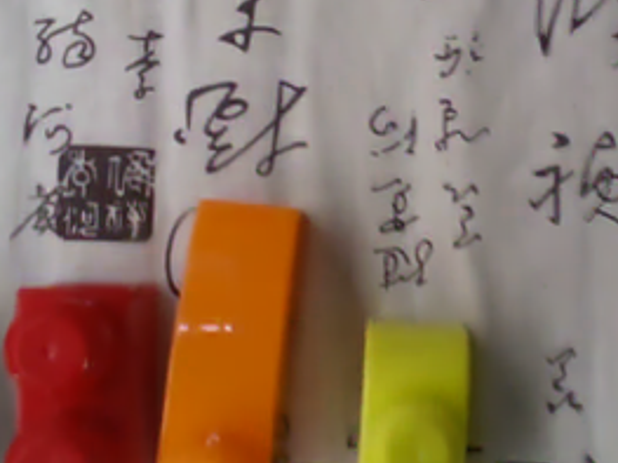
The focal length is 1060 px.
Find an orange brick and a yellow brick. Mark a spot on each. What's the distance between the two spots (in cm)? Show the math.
Orange brick: pixel (226, 365), depth ~ 30.3 cm
Yellow brick: pixel (414, 393), depth ~ 29.9 cm
Difference in the image plane ~ 5.4 cm
Depth difference = 30.3 - 29.9 = 0.4 cm
Straight-line distance = sqrt(difference in the image plane**2 + depth difference**2) = sqrt(5.4**2 + 0.4**2) = 5.4 cm
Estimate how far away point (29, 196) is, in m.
0.338
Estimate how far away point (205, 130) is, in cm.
34.2
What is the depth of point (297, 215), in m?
0.323
